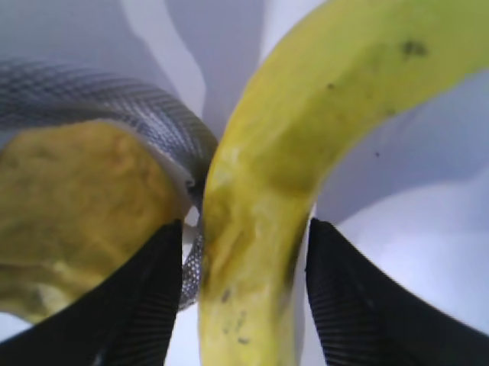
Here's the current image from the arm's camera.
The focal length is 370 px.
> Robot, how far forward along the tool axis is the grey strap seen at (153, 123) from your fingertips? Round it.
For the fingertips to be even with the grey strap seen at (153, 123), the arm must advance 3 centimetres.
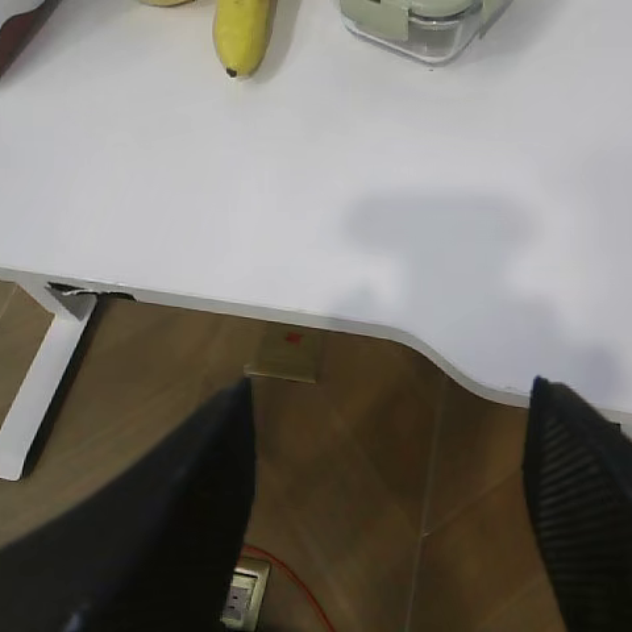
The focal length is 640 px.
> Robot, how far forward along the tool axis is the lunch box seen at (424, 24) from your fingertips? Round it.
For the fingertips to be even with the lunch box seen at (424, 24), the arm must advance 29 centimetres.
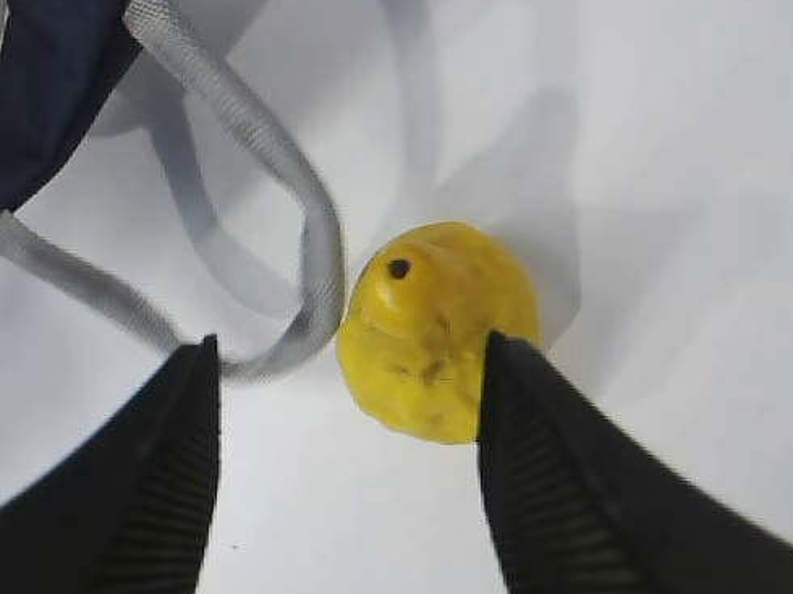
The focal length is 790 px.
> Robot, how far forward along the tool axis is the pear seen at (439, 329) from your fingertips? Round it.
For the fingertips to be even with the pear seen at (439, 329), the arm must advance 11 centimetres.
